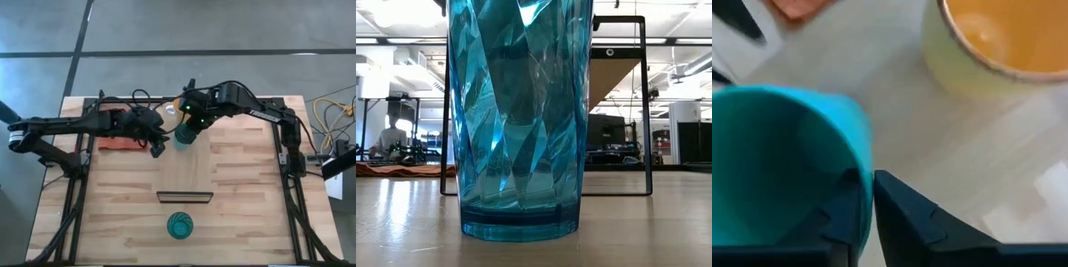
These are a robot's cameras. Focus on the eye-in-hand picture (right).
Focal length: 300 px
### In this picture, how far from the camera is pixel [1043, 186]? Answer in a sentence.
I'd estimate 383 mm.

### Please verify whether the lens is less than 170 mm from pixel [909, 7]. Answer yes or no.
No

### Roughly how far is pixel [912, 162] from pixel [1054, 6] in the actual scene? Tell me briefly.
About 128 mm, straight-line.

